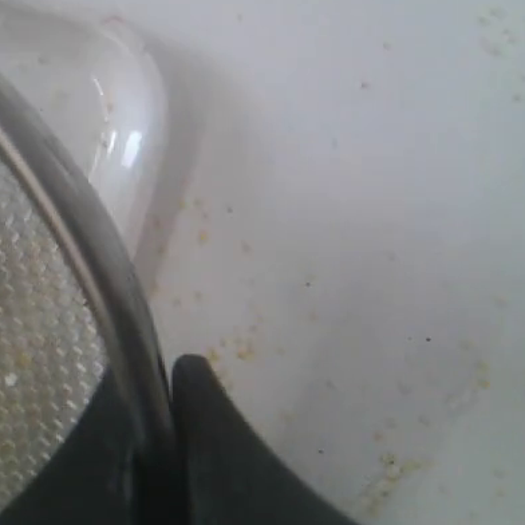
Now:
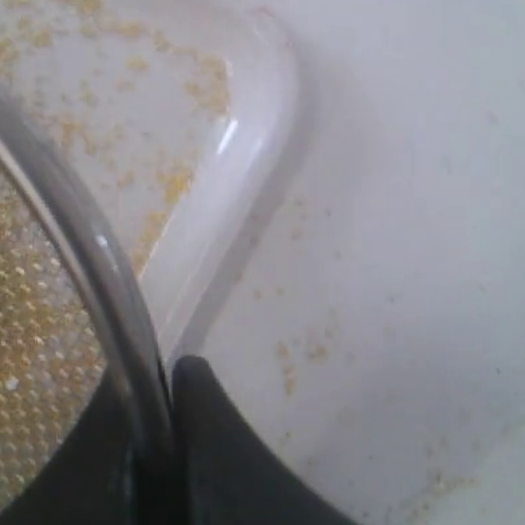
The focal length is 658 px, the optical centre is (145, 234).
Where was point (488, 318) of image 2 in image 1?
[407, 286]
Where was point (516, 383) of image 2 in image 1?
[450, 348]
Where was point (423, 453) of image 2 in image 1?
[373, 438]
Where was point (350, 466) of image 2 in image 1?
[302, 466]
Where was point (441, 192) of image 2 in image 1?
[333, 167]
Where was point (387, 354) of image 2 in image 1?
[315, 342]
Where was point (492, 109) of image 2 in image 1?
[366, 75]
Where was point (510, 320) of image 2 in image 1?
[430, 285]
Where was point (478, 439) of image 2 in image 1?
[425, 414]
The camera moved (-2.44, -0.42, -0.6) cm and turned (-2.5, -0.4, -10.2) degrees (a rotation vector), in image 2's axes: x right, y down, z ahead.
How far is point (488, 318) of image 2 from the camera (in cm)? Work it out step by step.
Same point in image 1: (407, 286)
Lens distortion: small
Corrected for the turn = (407, 286) rotated by (2.5, 0.4, 10.2) degrees = (400, 303)
Shift in x = 400 - 488 = -88 px
Pixels from centre = 400 - 145 = 255 px
Depth = (focal length * move right - pixels from centre * move ahead) / shift = (658 * (-2.44) - 255 * (-0.6)) / (-88) = (-1605.52 - (-153)) / (-88) = -1452.52 / (-88) = 16.5 cm
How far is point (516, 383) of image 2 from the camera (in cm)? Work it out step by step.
Same point in image 1: (450, 348)
Lens distortion: small
Corrected for the turn = (450, 348) rotated by (2.5, 0.4, 10.2) degrees = (431, 371)
Shift in x = 431 - 516 = -85 px
Pixels from centre = 431 - 145 = 286 px
Depth = (focal length * move right - pixels from centre * move ahead) / shift = (658 * (-2.44) - 286 * (-0.6)) / (-85) = (-1605.52 - (-171.6)) / (-85) = -1433.92 / (-85) = 16.9 cm
